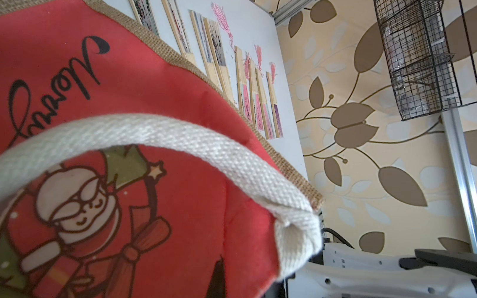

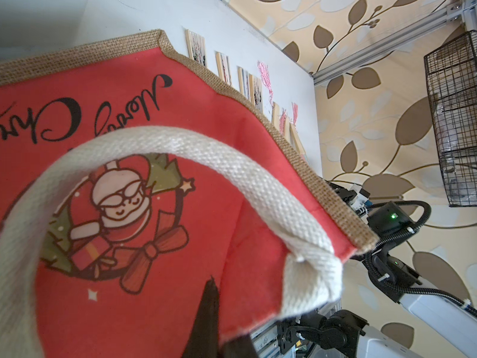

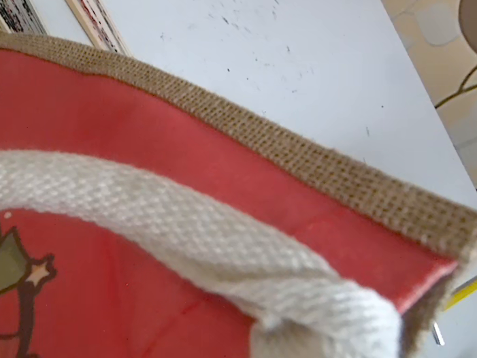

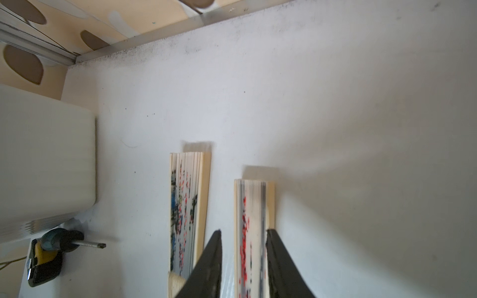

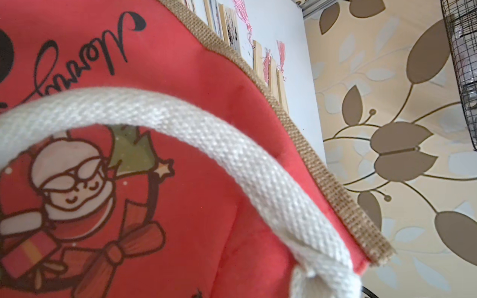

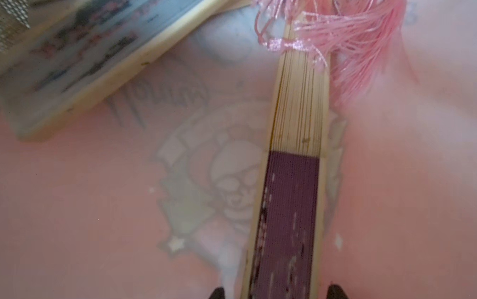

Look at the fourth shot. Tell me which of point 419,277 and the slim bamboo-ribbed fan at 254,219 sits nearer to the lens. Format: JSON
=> {"value": "point 419,277"}
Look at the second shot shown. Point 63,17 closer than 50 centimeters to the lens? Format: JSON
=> {"value": true}
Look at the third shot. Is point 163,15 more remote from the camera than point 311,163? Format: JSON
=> {"value": true}
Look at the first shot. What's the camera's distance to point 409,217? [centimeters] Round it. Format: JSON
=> {"value_cm": 64}
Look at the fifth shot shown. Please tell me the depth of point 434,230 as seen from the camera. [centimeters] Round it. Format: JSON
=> {"value_cm": 67}
